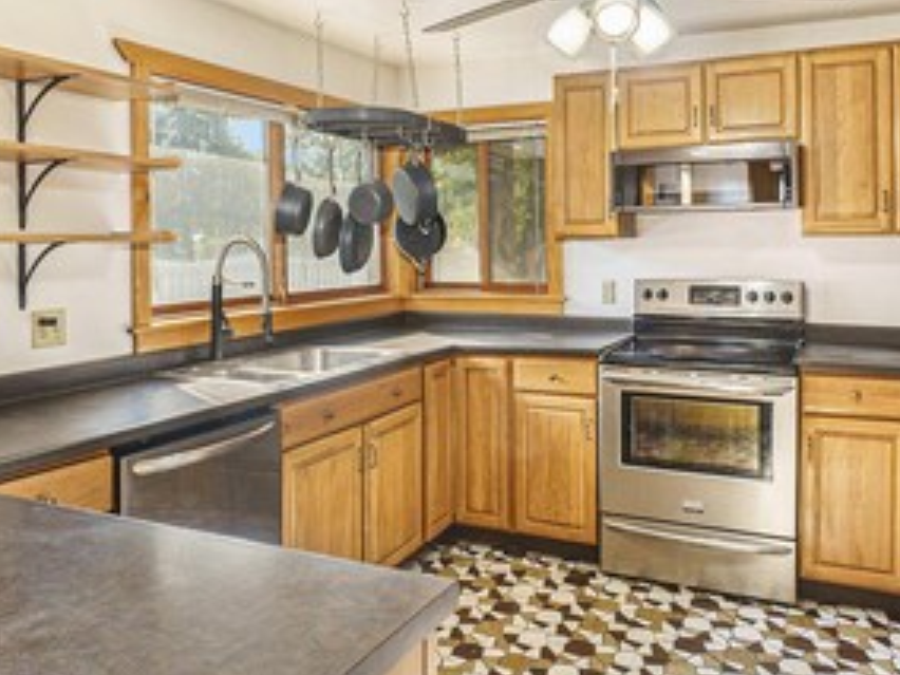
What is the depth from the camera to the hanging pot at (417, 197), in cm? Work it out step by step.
Edge pixels: (414, 159), (414, 225)
True span parallel to the image plane ≈ 27.6 cm
Apparent span = 225 - 159 = 66 px
Focal length ≈ 790 px
Distance from the camera = focal length · true span / apparent span = 790 · 27.6 / 66 = 330.4 cm
